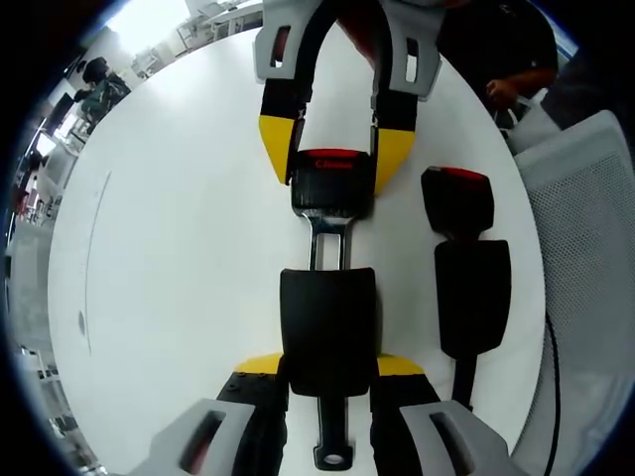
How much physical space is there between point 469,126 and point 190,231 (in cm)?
29.5

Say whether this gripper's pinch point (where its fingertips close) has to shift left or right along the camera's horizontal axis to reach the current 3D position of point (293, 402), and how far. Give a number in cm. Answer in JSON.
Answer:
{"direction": "left", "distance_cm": 2.8}

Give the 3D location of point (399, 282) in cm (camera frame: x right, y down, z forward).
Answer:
(4.7, 1.9, 13.3)

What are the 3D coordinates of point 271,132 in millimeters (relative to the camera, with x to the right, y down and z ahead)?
(-33, -71, 106)

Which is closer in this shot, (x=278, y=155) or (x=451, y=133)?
(x=278, y=155)

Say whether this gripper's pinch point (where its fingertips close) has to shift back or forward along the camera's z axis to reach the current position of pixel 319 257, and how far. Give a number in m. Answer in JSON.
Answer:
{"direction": "forward", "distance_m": 0.023}

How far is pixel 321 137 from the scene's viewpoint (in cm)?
15.8

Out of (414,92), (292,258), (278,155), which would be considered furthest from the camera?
(292,258)

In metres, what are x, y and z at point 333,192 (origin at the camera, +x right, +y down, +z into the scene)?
(0.004, -0.037, 0.126)

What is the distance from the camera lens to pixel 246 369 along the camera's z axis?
0.262 feet

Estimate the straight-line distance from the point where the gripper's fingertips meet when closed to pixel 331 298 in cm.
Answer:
3.8

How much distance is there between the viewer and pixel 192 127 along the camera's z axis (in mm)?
175

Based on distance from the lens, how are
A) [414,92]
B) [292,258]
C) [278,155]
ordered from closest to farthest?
[414,92] → [278,155] → [292,258]

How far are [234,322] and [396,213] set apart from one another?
138mm

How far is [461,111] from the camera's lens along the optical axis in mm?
163

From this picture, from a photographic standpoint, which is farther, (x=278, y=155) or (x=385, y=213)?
(x=385, y=213)

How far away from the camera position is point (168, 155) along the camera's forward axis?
170mm

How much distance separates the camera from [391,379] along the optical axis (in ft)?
0.24

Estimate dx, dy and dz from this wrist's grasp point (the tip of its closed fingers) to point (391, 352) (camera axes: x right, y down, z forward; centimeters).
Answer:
(3.9, 0.7, 0.8)

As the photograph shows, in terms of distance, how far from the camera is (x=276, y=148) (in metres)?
0.11

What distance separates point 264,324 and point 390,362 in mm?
85

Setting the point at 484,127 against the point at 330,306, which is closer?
the point at 330,306

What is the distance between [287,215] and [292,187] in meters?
0.02

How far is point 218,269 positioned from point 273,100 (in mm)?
120

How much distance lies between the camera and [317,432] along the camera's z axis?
113 millimetres

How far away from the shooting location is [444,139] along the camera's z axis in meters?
0.15

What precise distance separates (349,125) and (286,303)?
6.10 inches
